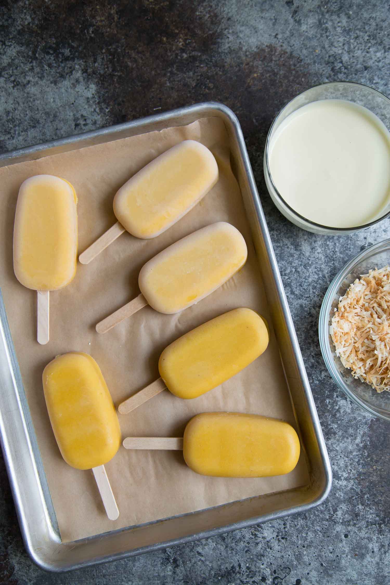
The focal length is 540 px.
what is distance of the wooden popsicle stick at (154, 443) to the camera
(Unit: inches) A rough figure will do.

The wooden popsicle stick at (154, 443) sits about 17 in away.

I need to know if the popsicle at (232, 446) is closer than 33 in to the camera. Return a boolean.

true

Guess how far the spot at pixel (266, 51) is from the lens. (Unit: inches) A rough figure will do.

Looks like 18 in.

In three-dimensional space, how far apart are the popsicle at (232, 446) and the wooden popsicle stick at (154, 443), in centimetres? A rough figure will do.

Looks like 6 cm.

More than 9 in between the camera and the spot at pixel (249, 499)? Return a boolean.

true

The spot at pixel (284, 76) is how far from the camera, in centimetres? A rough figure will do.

47 cm, roughly.

